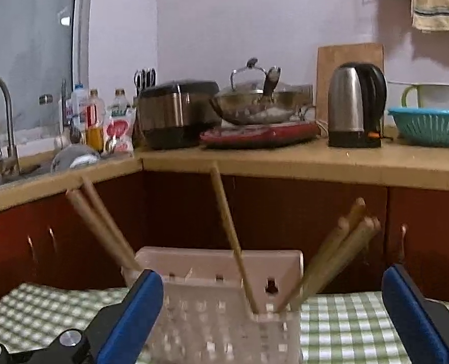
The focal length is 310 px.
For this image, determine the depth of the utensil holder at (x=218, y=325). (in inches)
11.2 in.
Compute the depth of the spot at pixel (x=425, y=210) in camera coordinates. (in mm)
490 mm.
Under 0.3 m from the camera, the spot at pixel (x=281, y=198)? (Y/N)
N.
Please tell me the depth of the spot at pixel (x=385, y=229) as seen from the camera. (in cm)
55.0 cm.
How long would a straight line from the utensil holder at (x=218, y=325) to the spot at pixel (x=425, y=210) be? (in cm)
44.0 cm.
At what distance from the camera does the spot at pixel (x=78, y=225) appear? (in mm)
796 mm.
